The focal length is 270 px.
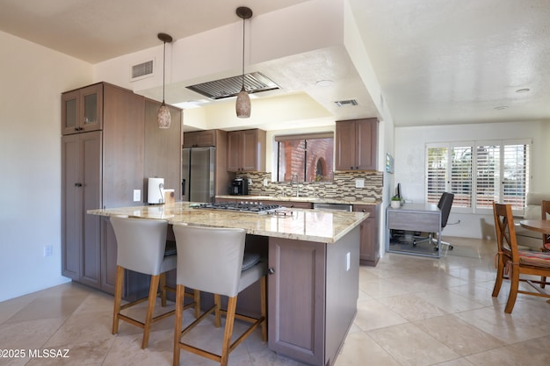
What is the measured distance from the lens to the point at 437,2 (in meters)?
1.91

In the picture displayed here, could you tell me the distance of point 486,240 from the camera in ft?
17.9

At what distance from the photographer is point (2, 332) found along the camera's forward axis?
204 centimetres

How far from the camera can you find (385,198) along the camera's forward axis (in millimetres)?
4402

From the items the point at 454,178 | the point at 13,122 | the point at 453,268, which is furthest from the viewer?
the point at 454,178

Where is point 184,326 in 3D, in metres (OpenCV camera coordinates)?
(-0.71, 1.13, 2.15)

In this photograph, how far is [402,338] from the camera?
202 centimetres

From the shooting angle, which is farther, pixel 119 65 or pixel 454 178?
pixel 454 178

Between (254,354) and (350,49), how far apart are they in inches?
88.3

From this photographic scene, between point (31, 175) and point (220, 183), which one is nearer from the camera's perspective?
point (31, 175)

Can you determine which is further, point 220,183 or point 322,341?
point 220,183

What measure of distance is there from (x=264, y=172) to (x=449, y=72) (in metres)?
3.23

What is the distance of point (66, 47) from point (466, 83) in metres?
4.58

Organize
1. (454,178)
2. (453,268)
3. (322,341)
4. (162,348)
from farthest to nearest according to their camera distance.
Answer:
(454,178) > (453,268) > (162,348) > (322,341)

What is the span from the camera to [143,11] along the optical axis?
213 cm

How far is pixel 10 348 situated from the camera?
185cm

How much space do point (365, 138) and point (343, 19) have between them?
93.4 inches

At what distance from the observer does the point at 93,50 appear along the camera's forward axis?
2.82m

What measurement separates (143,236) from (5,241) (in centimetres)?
184

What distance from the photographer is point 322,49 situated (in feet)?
6.26

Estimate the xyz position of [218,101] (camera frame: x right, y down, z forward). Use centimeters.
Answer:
(-66, -94, 315)

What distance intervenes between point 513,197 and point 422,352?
5143 mm

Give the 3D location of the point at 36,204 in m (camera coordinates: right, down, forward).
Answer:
(-2.43, 0.22, 2.78)
